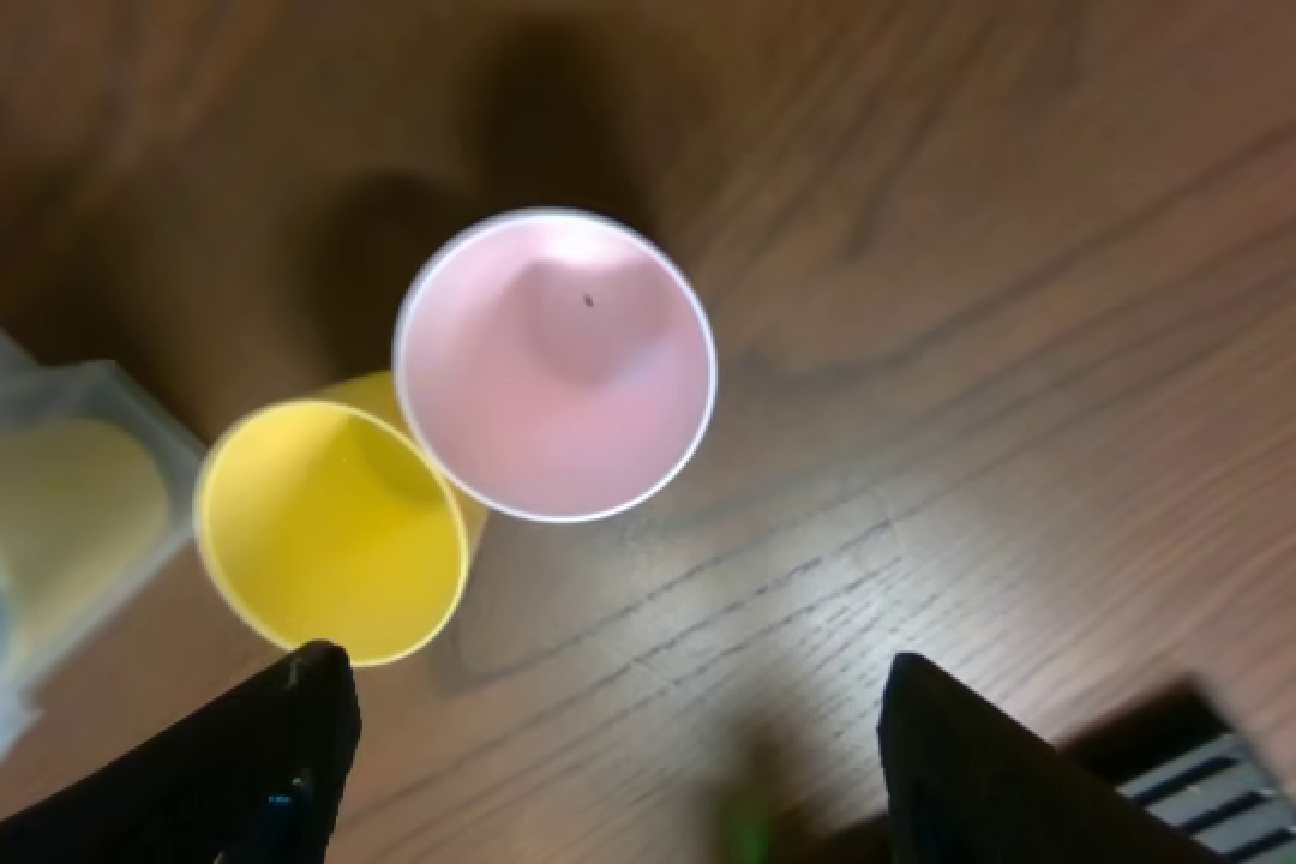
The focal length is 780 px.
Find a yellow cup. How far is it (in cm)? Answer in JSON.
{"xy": [339, 529], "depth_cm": 25.6}
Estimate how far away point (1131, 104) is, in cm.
22.6
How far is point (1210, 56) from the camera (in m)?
0.220
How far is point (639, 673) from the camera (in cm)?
30.6
